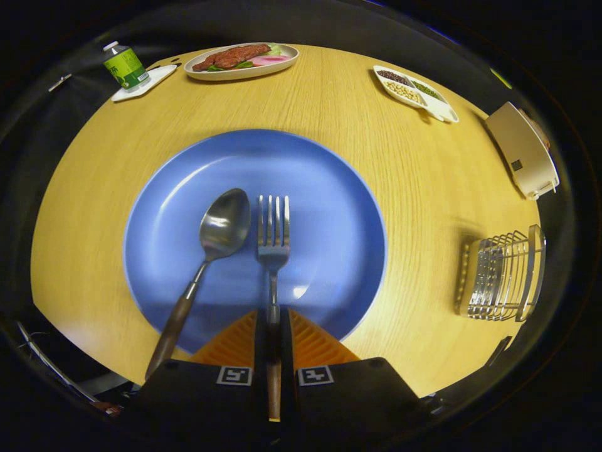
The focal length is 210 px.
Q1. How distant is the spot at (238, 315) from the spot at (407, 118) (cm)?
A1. 33.0 cm

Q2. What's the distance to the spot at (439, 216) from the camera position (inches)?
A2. 7.1 in

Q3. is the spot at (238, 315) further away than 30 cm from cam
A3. no

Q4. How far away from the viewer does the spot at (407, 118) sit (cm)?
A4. 22.1 cm

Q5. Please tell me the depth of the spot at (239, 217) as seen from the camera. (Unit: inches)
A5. 5.7 in

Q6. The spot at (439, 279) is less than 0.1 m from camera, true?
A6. no

